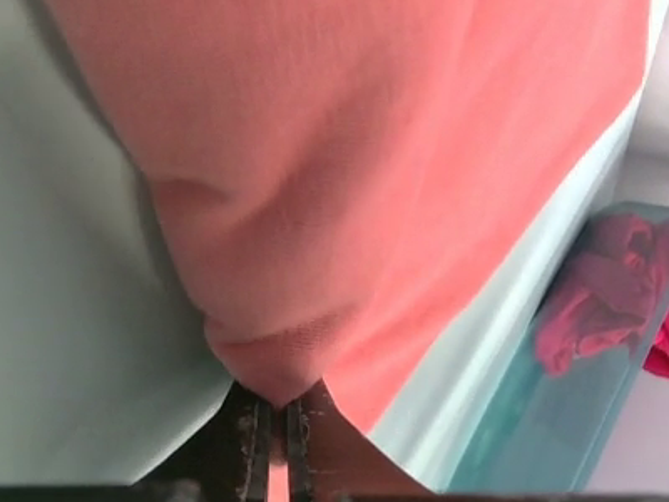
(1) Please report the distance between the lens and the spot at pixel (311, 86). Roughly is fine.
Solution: 10 centimetres.
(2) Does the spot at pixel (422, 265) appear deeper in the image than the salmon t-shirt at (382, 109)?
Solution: Yes.
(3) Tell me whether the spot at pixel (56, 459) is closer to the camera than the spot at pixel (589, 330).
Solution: Yes.
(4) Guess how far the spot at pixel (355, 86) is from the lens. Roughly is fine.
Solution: 11 centimetres.
